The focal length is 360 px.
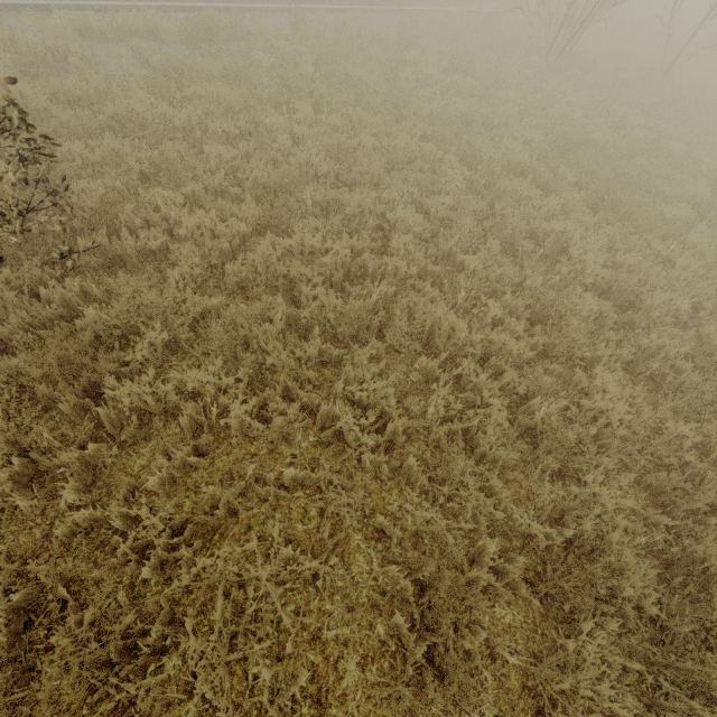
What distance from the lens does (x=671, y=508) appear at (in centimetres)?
364

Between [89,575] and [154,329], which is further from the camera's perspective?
[154,329]

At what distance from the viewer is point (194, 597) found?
2744 mm

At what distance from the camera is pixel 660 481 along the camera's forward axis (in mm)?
3850

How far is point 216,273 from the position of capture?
464cm

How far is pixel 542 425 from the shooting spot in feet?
12.8

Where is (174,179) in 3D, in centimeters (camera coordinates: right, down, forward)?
(-273, -264, 530)

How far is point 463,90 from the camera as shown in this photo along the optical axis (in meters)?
10.0

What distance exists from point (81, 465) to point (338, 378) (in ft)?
7.73

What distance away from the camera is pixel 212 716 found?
2393 mm

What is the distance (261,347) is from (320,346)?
69 cm

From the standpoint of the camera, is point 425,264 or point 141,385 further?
point 425,264

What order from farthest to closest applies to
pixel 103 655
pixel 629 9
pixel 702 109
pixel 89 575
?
pixel 629 9, pixel 702 109, pixel 89 575, pixel 103 655

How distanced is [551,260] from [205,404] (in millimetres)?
5999

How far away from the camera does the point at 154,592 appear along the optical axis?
2.72 m

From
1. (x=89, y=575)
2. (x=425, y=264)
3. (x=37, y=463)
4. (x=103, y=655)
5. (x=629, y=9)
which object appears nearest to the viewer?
(x=103, y=655)

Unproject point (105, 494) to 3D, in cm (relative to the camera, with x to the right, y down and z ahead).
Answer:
(-215, 116, 306)

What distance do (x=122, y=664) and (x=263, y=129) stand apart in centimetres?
721

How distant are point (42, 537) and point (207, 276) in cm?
298

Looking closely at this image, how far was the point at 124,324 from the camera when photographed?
3568 millimetres

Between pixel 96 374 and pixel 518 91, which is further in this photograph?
pixel 518 91

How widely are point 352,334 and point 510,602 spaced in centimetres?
301

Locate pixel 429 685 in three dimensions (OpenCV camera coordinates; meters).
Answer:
(0.50, 2.29, 2.52)
